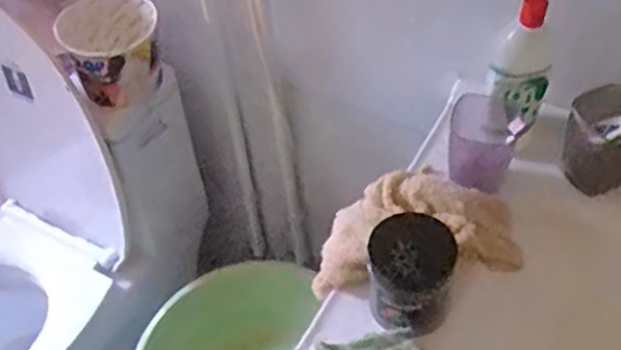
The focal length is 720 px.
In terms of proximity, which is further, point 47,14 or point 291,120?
point 291,120

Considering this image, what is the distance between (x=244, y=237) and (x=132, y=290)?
0.26 meters

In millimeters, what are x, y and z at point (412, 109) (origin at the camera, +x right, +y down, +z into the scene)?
(190, -122, 1334)

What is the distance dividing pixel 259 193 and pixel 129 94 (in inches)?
14.41

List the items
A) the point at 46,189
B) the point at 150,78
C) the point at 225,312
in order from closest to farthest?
the point at 150,78, the point at 225,312, the point at 46,189

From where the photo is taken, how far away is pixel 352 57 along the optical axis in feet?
4.06

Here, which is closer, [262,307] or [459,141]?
[459,141]

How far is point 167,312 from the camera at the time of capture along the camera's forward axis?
1218 mm

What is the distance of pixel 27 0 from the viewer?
1.08m

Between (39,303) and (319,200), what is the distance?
554 millimetres

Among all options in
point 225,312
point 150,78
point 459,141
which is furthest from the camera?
point 225,312

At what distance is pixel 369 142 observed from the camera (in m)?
1.36

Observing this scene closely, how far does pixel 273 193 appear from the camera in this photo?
1.38 metres

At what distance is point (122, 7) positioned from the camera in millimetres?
1113

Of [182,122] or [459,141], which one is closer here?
[459,141]

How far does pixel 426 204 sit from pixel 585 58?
0.25m

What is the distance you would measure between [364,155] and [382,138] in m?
0.05

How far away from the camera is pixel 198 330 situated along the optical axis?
1.24 m

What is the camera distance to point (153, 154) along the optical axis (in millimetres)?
1173

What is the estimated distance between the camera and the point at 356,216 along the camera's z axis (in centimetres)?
81.0

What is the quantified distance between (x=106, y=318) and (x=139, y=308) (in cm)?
5.6

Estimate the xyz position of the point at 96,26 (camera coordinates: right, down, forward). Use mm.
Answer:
(-337, -234, 1132)

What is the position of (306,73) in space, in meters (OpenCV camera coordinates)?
(-0.007, -0.176, 1.249)
